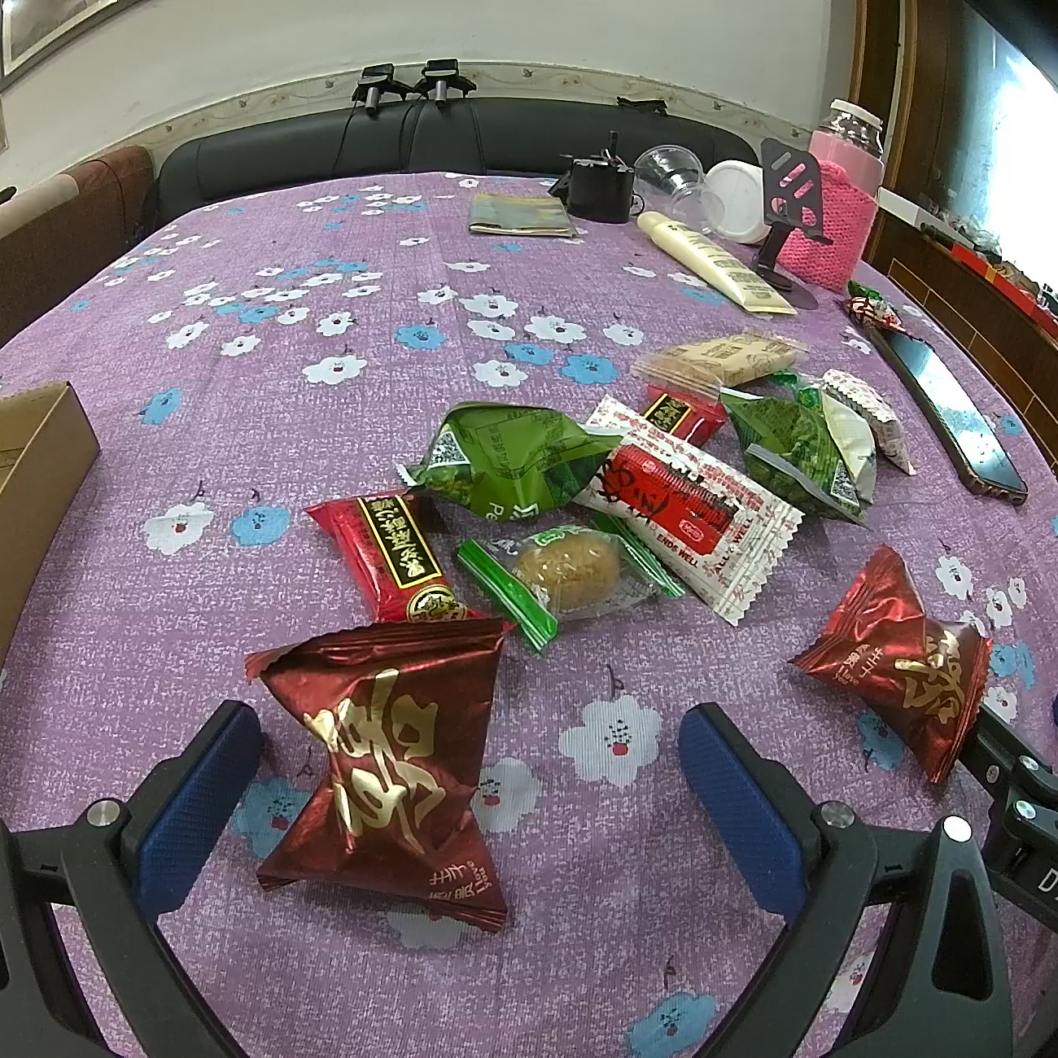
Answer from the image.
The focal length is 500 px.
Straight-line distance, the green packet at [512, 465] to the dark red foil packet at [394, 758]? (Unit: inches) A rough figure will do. ~3 in
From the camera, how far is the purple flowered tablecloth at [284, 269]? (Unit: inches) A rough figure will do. Around 11 in.
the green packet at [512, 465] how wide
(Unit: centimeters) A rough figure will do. Just about 4 cm.
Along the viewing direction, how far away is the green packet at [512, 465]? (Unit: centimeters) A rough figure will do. It's 12 cm away.
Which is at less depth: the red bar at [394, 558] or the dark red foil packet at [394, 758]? Looks like the dark red foil packet.
